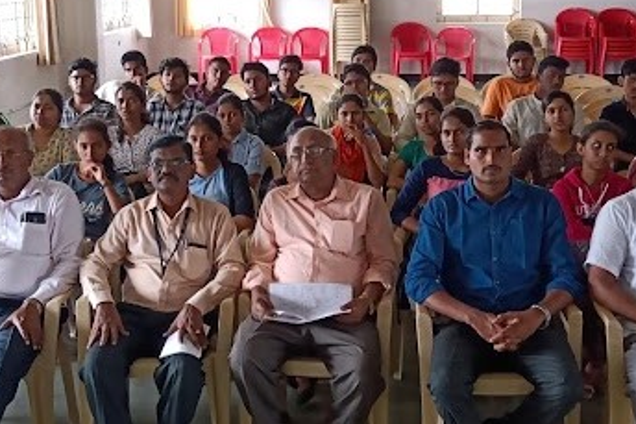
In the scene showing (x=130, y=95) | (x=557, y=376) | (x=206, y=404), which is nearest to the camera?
(x=557, y=376)

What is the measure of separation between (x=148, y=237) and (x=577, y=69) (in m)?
10.3

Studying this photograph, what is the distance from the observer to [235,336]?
340 cm

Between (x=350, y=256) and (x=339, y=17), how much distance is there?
32.2 ft

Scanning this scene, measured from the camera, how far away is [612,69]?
12.9m

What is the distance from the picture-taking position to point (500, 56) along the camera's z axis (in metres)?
13.3

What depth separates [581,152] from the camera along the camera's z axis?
13.3ft

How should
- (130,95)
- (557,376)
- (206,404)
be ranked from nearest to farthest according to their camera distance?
(557,376) → (206,404) → (130,95)

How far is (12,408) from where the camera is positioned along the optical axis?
3.89 m

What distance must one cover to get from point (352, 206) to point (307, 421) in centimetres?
80

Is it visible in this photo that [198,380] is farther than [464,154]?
No

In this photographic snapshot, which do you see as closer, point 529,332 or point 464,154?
point 529,332

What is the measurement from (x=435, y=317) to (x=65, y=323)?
1242mm

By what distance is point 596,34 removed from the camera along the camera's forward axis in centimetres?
1272

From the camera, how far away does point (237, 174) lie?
4126 mm

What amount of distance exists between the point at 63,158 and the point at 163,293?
1741 mm

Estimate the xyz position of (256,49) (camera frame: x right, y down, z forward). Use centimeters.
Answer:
(-77, -202, 1312)

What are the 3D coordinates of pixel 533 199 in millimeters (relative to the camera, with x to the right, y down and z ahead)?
(670, -41, 3303)

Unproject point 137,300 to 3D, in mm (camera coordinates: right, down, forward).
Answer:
(-584, 286, 3468)

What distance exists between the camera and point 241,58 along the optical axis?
43.9ft

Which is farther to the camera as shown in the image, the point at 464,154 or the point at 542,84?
the point at 542,84

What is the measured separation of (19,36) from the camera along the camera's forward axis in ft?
32.1

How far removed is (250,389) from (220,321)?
9.7 inches
